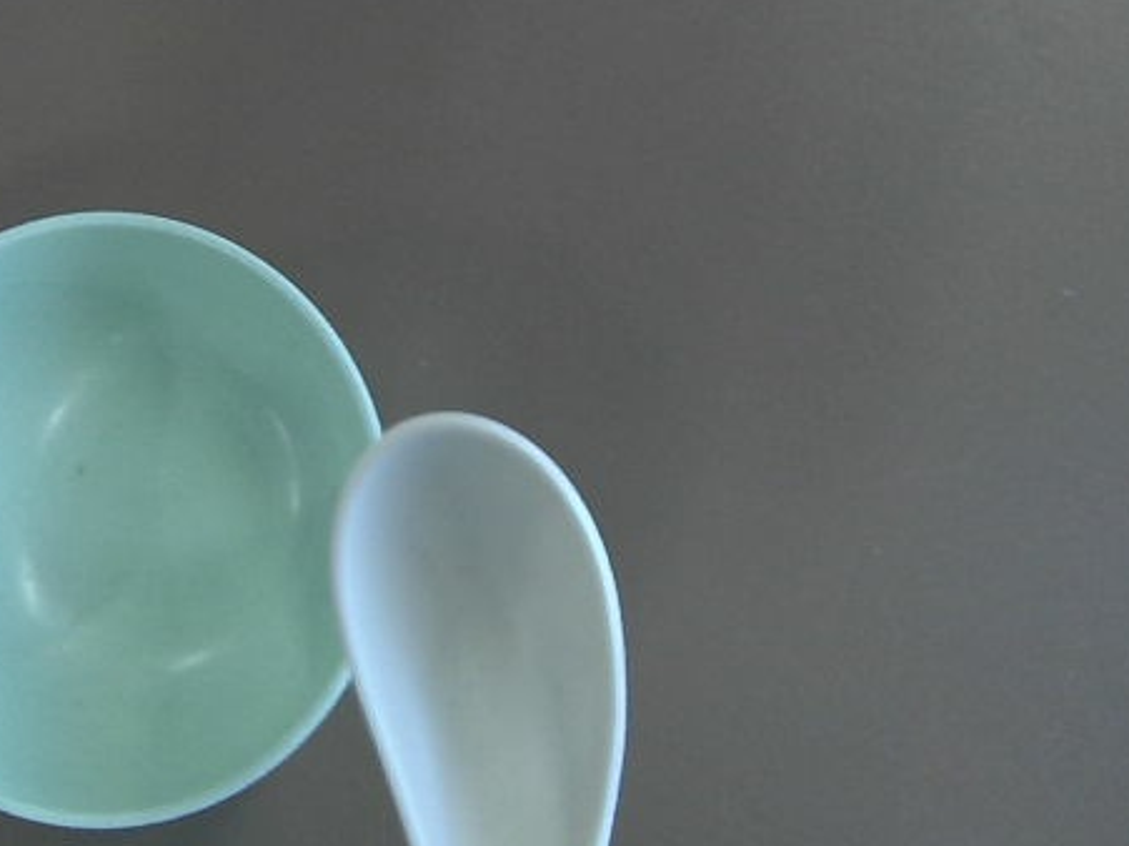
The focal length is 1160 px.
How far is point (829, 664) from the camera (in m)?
0.279
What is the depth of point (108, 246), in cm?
26.5
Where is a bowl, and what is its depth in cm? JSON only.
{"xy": [88, 451], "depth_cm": 30.0}
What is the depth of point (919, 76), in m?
0.291
